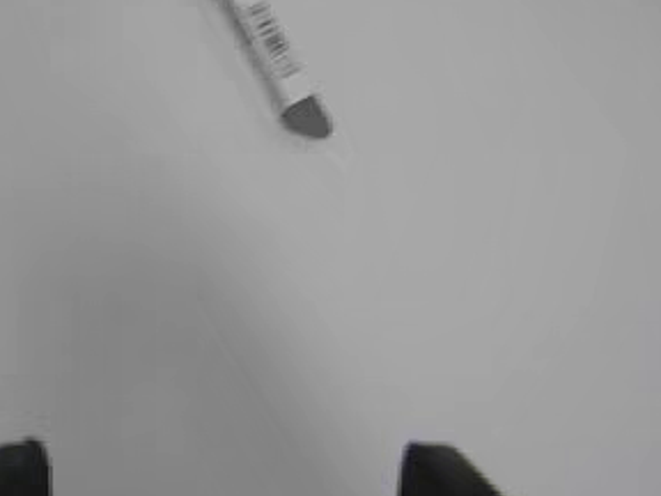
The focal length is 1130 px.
**Tell me how far into the scene pixel [577, 205] sits, measured from the camera. Give it in centimetres. Tell me briefly.**
Pixel [577, 205] sits about 39.1 cm away.

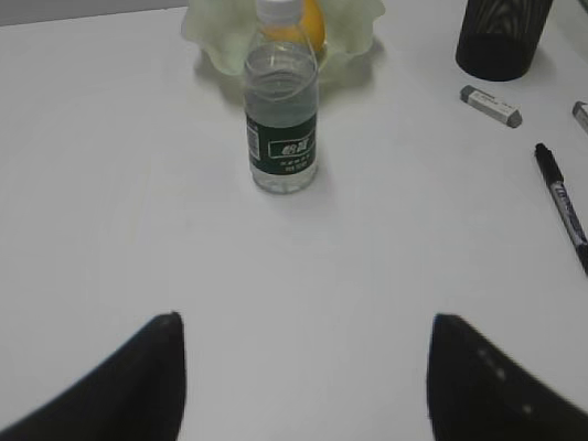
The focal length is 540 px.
**Tell me how far into the scene pixel [348, 200] sits, measured from the camera. Give it in centimetres. Tell me briefly.**
Pixel [348, 200] sits about 46.3 cm away.

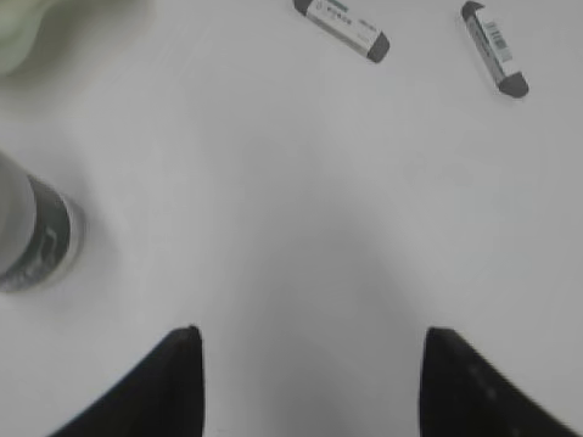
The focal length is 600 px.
**Tell me how far into the scene pixel [268, 24] sits, measured from the camera. Give it in centimetres. Tell me briefly.**
Pixel [268, 24] sits about 35.9 cm away.

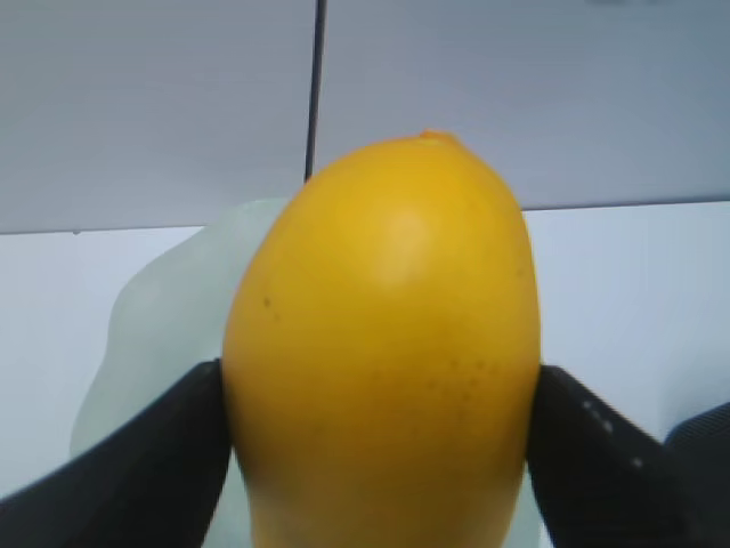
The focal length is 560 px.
**Tell me how far into the scene pixel [578, 281] sits, measured from the camera. Give it in centimetres. Tell me briefly.**
Pixel [578, 281] sits about 36.2 cm away.

